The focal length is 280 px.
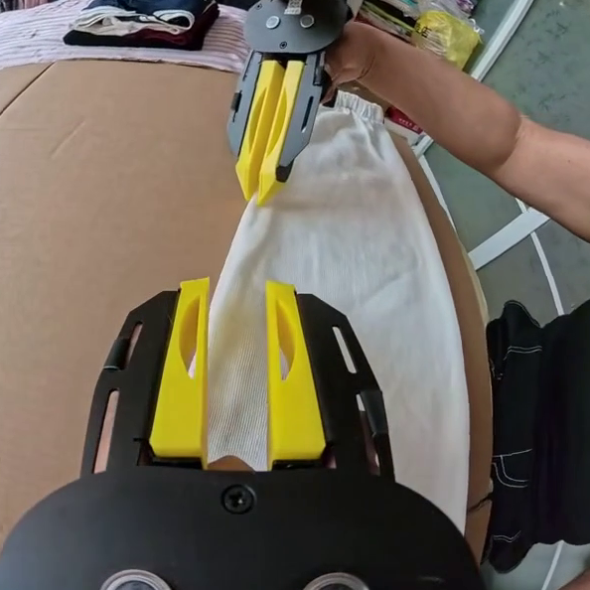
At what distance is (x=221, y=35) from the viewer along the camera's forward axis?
634mm

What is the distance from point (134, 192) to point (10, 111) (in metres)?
0.374

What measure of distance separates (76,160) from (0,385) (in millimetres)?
312

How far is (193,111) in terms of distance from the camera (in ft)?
1.314

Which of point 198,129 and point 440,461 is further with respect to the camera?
point 198,129

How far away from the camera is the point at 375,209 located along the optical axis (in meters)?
0.439

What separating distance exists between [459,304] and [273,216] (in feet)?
1.175

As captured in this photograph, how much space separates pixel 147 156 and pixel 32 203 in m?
0.174

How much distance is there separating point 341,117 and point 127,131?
40.2cm

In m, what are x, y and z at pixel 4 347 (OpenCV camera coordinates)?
(-0.281, 0.058, 0.174)

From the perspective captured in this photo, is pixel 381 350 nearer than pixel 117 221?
No

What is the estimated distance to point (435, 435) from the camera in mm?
327

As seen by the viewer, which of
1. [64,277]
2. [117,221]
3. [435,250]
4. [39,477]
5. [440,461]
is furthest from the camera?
[435,250]

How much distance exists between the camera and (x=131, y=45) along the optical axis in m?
0.460

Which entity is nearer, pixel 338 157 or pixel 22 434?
pixel 22 434

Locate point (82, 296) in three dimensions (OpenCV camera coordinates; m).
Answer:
(-0.213, 0.003, 0.230)

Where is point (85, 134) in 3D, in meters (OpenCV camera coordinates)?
(-0.308, -0.251, 0.304)

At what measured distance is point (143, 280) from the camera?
0.864 ft

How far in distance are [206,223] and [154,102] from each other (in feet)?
0.960

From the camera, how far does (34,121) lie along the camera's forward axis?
275mm

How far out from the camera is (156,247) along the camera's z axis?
283mm

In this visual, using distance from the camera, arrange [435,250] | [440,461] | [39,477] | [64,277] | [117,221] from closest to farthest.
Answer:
[39,477]
[64,277]
[117,221]
[440,461]
[435,250]

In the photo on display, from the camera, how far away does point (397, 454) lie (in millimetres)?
296
